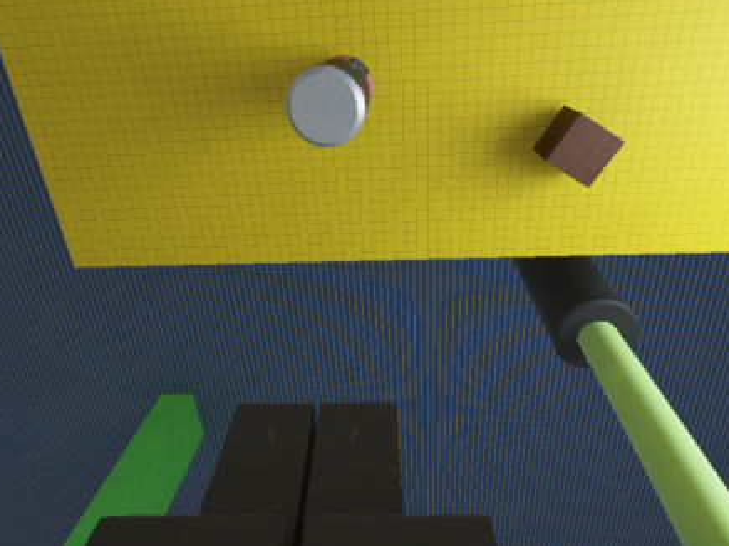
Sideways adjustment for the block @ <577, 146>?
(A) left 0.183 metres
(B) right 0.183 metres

B

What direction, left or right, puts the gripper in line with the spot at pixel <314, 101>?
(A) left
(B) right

A

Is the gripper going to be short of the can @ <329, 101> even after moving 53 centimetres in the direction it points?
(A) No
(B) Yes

A

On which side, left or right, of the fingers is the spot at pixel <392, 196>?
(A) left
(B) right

B

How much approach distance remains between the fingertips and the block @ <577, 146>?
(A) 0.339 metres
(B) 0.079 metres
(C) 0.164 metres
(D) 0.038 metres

A

